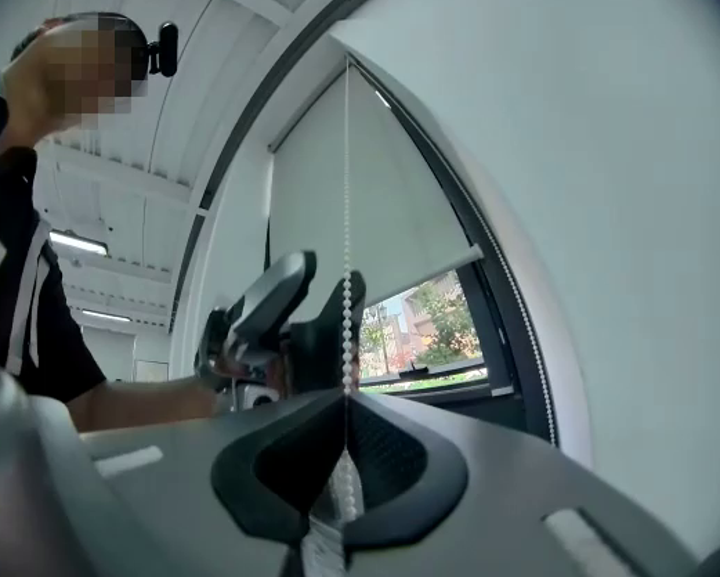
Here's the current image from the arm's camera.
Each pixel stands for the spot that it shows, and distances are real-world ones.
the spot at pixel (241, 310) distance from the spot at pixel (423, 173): 44.4 cm
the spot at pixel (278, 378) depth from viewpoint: 16.9 cm
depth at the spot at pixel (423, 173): 41.6 cm
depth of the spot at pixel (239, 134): 114.0 cm
